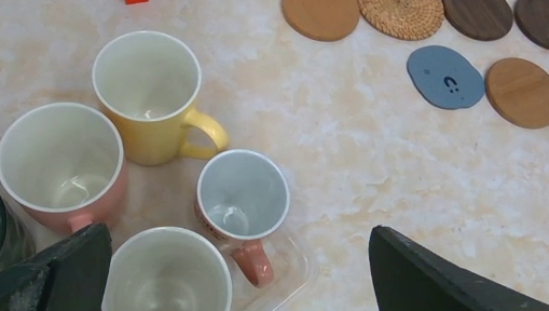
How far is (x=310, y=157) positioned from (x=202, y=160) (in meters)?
0.105

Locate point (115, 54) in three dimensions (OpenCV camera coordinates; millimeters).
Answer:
(-123, -78, 356)

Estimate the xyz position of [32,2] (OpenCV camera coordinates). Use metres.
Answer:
(-0.252, -0.159, 0.470)

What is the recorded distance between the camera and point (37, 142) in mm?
323

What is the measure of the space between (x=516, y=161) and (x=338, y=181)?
0.202 m

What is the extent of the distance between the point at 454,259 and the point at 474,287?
0.381 metres

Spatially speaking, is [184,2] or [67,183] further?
[184,2]

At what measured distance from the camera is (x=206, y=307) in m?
0.331

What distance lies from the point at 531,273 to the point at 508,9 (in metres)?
0.329

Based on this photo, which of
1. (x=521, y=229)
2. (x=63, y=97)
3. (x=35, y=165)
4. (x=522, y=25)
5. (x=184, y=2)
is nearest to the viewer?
(x=35, y=165)

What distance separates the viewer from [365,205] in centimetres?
45.0

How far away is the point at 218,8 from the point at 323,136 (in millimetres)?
186

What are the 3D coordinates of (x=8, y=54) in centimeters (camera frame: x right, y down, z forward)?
(-26.1, -9.9, 43.9)

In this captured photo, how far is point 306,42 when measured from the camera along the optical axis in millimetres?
521

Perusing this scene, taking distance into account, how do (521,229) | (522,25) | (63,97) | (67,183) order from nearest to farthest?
(67,183) → (63,97) → (521,229) → (522,25)

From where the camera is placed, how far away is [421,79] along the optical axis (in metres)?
0.530

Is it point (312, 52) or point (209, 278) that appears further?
point (312, 52)

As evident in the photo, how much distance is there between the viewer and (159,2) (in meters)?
0.504

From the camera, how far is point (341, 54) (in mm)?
524

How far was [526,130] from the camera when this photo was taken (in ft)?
1.747

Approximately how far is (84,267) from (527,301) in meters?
0.103

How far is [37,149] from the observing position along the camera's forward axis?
327 mm
